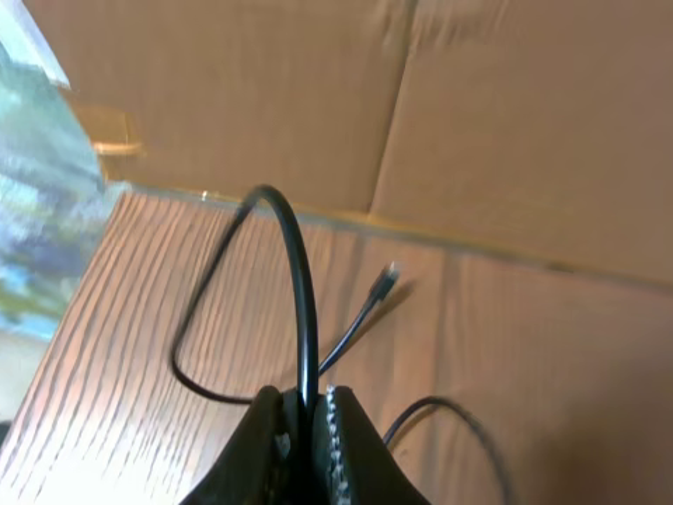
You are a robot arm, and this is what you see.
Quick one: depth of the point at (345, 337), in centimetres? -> Around 31.3 cm.
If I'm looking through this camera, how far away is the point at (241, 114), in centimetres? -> Around 27.4 cm.
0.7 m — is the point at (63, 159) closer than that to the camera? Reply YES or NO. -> YES.
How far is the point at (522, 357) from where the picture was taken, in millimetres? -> Around 316 mm.
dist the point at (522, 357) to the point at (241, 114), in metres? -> Around 0.243 m.
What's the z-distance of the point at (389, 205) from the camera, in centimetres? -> Around 32.5 cm.
